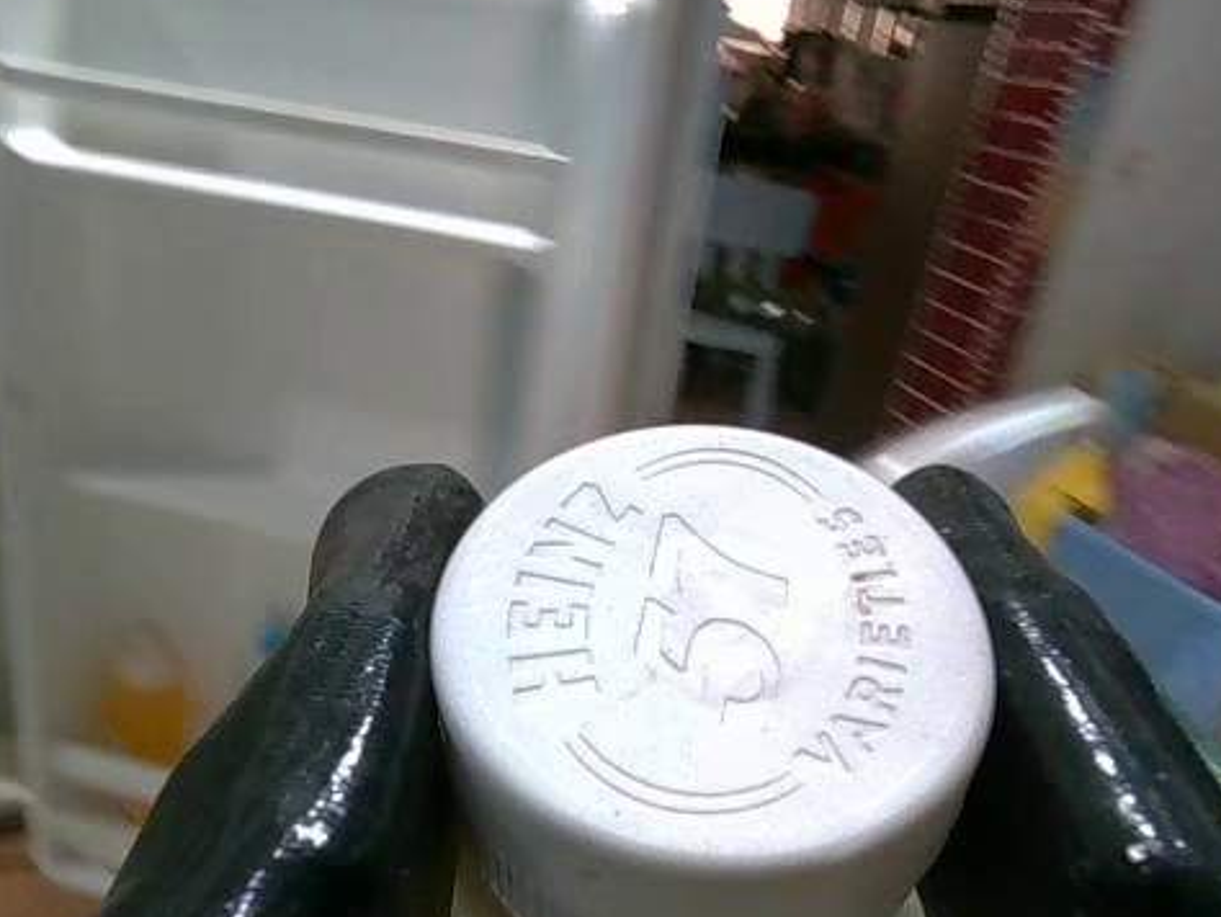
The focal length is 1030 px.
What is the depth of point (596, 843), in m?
0.060
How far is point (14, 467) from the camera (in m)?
0.632
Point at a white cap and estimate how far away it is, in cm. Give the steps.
Location: (717, 676)
Opposite edges: (457, 767), (987, 647)
Span in pixels = sqrt((987 - 457)**2 + (767 - 647)**2) = 543 px
Physical span ~ 3.6 cm
Depth = focal length * physical span / span in pixels = 1030 * 3.6 / 543 = 6.8 cm
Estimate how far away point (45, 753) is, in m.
0.718
